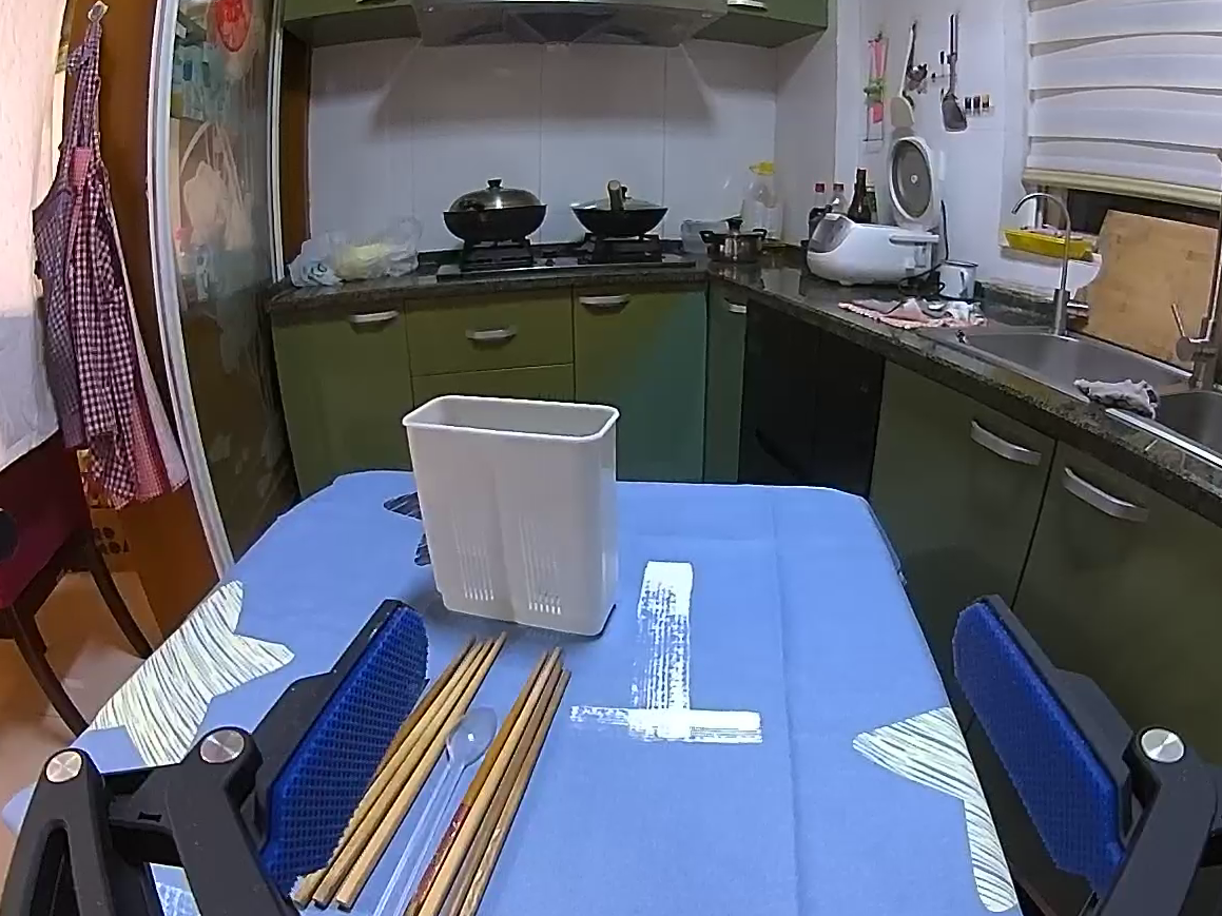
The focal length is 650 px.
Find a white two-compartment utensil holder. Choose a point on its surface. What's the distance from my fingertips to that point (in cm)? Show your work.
Where the fingertips would meet: at (686, 609), depth ≈ 12.9 cm
White two-compartment utensil holder: at (518, 509), depth ≈ 41.8 cm
Ahead = object depth - fingertip depth = 41.8 - 12.9 = 28.9 cm
Right of the fingertips ≈ -10.9 cm
Down from the fingertips ≈ 1.5 cm
Distance = √(ahead² + right² + down²) = √(28.9² + (-10.9)² + 1.5²) = 30.9 cm
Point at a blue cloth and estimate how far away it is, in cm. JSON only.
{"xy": [742, 842], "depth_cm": 28.8}
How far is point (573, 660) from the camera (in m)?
0.428
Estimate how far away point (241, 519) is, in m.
1.290
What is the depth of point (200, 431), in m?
1.101
